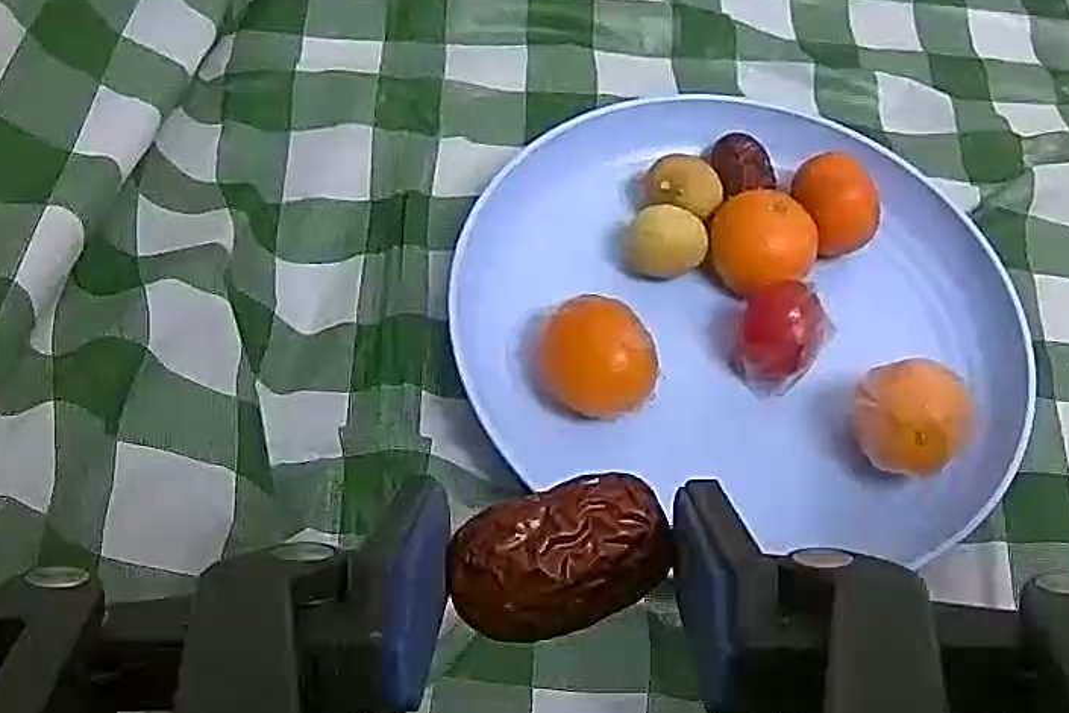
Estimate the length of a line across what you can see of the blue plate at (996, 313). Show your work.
True size ≈ 20.3 cm
Edges: (456, 244), (1034, 395)
Size in pixels = √((1034 - 456)² + (395 - 244)²) = 597 px
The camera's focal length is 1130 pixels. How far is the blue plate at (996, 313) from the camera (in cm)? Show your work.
Distance = focal length · true size / size in pixels = 1130 · 20.3 / 597 = 38.4 cm
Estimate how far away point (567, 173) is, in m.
0.407
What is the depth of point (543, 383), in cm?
35.6
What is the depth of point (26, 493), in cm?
22.1
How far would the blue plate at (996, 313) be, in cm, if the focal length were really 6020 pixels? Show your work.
Distance = focal length · true size / size in pixels = 6020 · 20.3 / 597 = 204.7 cm
